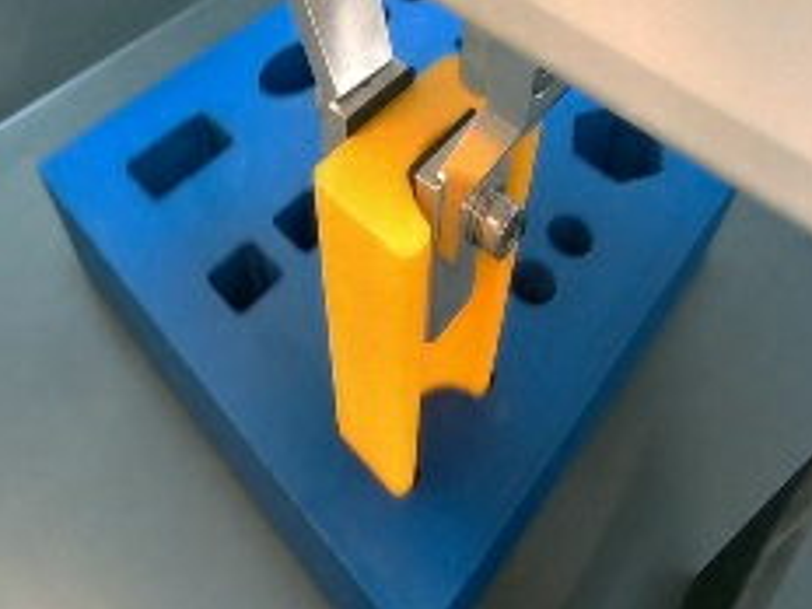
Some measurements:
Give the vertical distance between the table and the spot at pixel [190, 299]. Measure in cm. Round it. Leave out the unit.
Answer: 5
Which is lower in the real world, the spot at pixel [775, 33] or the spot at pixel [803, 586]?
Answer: spot at pixel [803, 586]
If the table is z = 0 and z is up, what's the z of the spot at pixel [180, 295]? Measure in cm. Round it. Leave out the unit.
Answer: 5
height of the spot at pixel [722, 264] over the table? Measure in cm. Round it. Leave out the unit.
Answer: 0
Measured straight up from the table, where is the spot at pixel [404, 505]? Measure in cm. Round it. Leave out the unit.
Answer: 5
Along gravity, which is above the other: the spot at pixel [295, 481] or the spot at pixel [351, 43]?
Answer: spot at pixel [351, 43]
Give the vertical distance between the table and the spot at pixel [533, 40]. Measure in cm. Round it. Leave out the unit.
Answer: 16
